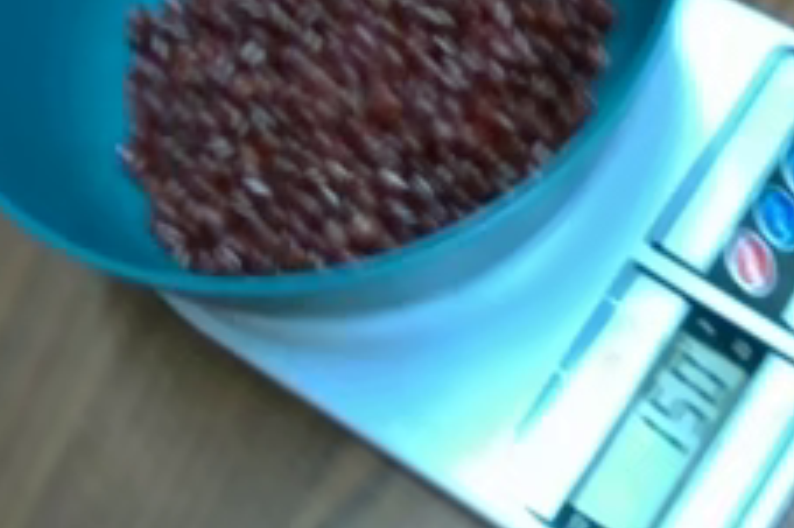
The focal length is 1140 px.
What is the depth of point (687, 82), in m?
0.300
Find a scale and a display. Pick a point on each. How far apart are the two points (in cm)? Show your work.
Scale: at (610, 389), depth ≈ 28.1 cm
Display: at (648, 456), depth ≈ 27.7 cm
Offset in the image plane ≈ 1.8 cm
Depth offset = 28.1 - 27.7 = 0.4 cm
Distance = √(offset in the image plane² + depth offset²) = √(1.8² + 0.4²) = 1.8 cm
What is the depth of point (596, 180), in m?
0.292
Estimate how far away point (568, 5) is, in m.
0.278
